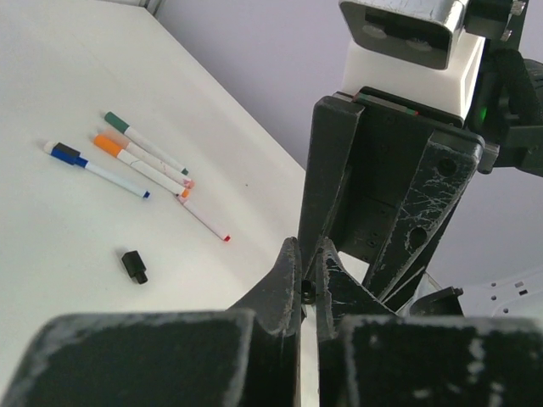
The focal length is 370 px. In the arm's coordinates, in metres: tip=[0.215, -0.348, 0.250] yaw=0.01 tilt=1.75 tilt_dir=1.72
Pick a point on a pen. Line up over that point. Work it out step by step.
Pen: pixel (59, 150)
Going straight down, the gripper lands: below the image
Offset right in the image ≈ -0.160 m
Offset up in the image ≈ 0.227 m
Image right, in the arm's axes = (cos(yaw), sin(yaw)) = (cos(0.01), sin(0.01)) = (1.000, 0.010)
Image up, in the arm's axes = (-sin(yaw), cos(yaw)) = (-0.010, 1.000)
Move = offset right × image right + offset up × image up = -0.160 × (1.000, 0.010) + 0.227 × (-0.010, 1.000) = (-0.162, 0.225) m
Goal = tip + move = (0.215, -0.348) + (-0.162, 0.225) = (0.053, -0.123) m
Length of the move = √((-0.162)² + 0.225²) = 0.277 m
Lined up before moving (within 0.02 m)? 0.277 ≥ 0.02, so no
